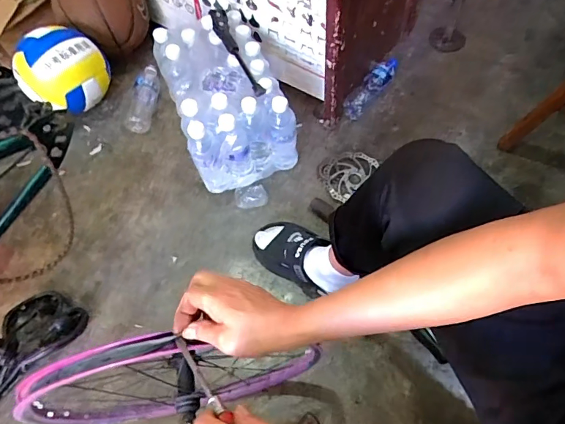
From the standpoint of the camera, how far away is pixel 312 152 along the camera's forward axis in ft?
3.561

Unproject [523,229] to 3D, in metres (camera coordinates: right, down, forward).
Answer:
(0.210, 0.015, 0.353)

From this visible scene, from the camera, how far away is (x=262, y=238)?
954mm

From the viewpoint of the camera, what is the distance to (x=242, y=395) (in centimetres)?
82.7

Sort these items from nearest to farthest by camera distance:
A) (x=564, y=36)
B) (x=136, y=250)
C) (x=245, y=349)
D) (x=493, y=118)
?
(x=245, y=349), (x=136, y=250), (x=493, y=118), (x=564, y=36)

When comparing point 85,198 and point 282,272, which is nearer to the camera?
point 282,272

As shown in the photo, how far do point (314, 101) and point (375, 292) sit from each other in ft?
2.837

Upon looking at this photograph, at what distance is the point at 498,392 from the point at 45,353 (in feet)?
2.680

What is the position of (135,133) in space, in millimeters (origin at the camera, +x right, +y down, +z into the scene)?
(-377, -203, 1150)

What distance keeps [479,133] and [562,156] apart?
8.41 inches

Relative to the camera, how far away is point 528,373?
410 millimetres

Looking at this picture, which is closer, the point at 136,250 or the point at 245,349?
the point at 245,349

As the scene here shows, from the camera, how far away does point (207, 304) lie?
0.461 meters

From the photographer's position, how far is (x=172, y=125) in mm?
1207

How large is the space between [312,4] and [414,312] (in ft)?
2.468

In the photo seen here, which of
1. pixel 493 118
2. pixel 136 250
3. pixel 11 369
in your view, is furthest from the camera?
pixel 493 118

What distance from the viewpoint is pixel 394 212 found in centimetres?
46.6

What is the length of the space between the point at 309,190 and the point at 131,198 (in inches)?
16.90

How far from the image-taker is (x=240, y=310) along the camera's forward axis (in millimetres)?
441

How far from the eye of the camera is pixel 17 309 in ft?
3.032

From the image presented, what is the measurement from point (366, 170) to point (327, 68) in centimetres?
26.8

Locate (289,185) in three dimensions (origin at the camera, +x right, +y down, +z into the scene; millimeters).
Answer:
(20, -66, 1067)

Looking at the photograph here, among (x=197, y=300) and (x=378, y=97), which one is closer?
(x=197, y=300)
